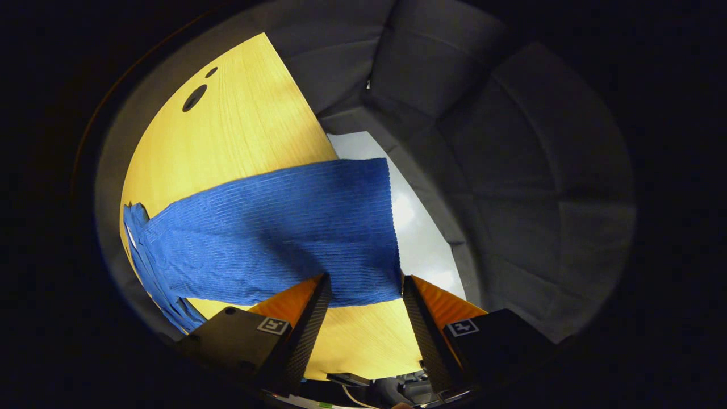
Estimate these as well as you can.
Query: please estimate depth for the spot at pixel <385, 220>
(in centimetres)
Result: 13.6
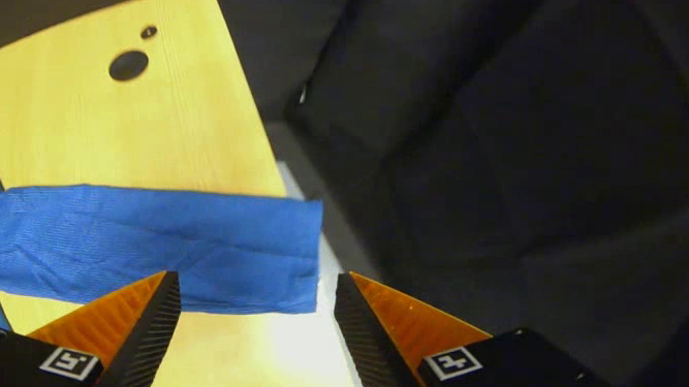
Query: please estimate depth for the spot at pixel <230, 124>
(in centimetres)
Result: 33.1
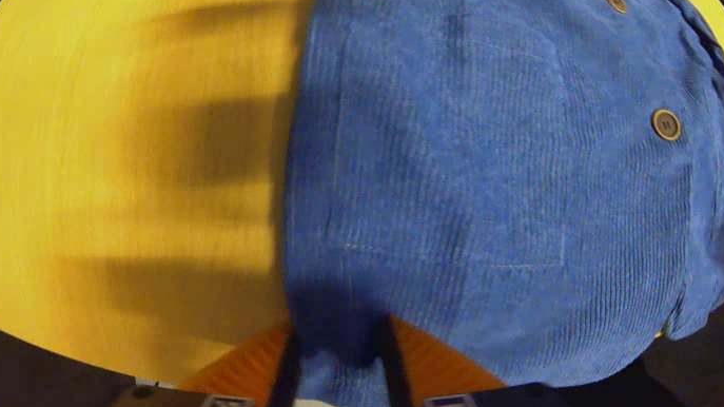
Query: please estimate depth for the spot at pixel <354, 198>
(in centimetres)
Result: 12.6
